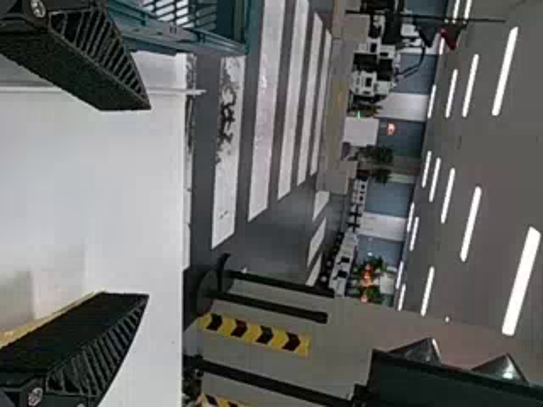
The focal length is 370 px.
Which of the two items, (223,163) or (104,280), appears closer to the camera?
(104,280)

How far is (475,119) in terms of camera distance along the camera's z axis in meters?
6.752

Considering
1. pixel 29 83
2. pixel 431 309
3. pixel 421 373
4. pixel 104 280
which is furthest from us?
pixel 431 309

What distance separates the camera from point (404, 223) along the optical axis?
13.666 meters

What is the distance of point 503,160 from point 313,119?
266.9cm

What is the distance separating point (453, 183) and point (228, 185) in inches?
254.30

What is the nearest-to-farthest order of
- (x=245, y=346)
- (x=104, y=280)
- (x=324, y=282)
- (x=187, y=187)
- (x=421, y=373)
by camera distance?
(x=104, y=280) → (x=421, y=373) → (x=187, y=187) → (x=245, y=346) → (x=324, y=282)

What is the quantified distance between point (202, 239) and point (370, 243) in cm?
1247.4

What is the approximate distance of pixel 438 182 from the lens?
371.47 inches

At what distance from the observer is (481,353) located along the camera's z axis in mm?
2492

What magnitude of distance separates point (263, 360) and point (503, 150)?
175.22 inches

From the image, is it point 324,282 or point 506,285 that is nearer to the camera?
point 506,285

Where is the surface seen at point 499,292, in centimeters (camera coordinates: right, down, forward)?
(271.4, 106.0, 429.8)

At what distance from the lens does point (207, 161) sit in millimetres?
2389

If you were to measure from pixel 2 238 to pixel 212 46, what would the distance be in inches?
10.44

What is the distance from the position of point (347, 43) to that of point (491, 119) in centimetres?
293.1

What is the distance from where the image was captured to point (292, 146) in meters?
4.465

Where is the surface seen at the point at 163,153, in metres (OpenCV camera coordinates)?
(-0.165, -0.077, 0.567)

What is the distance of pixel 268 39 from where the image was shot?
10.148ft

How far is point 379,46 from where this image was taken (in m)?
8.395

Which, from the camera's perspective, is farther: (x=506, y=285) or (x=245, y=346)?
(x=506, y=285)

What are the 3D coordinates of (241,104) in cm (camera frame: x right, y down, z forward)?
(-22.1, -74.7, 276.3)

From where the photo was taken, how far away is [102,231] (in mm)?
466
